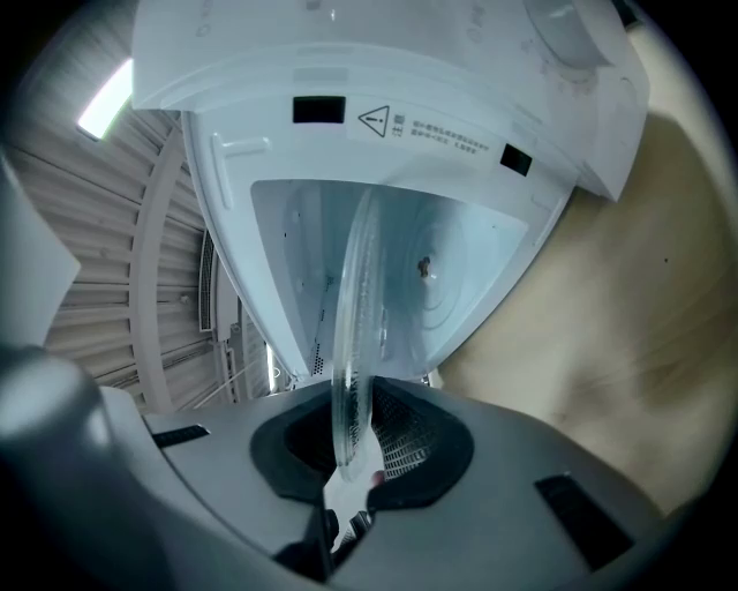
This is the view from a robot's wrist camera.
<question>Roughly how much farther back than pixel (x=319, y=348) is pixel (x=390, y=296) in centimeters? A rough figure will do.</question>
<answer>My estimate is 11 centimetres.</answer>
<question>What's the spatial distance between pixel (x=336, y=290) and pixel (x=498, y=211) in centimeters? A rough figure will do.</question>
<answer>Around 38 centimetres.</answer>
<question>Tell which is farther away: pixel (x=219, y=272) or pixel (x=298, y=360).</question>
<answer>Pixel (x=219, y=272), by depth.</answer>
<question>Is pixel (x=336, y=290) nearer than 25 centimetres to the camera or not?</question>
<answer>nope</answer>
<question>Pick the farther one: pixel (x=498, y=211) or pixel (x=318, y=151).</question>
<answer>Pixel (x=498, y=211) is farther.</answer>
